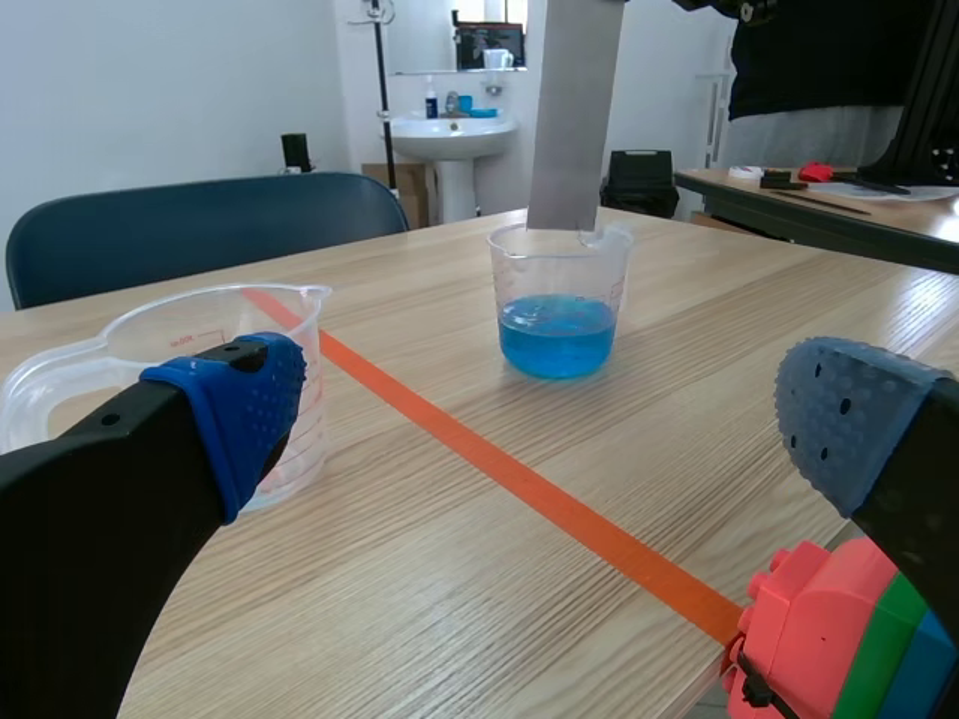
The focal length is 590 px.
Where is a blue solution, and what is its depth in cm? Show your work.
Position in the image: (555, 336)
Edges: (501, 336), (613, 336)
Size in pixels = 613 − 501 = 112 px
True size ≈ 7.3 cm
Depth = focal length × true size / size in pixels = 590 × 7.3 / 112 = 38.5 cm
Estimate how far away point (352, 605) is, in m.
0.226
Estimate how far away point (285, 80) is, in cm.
231.1
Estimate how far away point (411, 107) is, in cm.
263.4
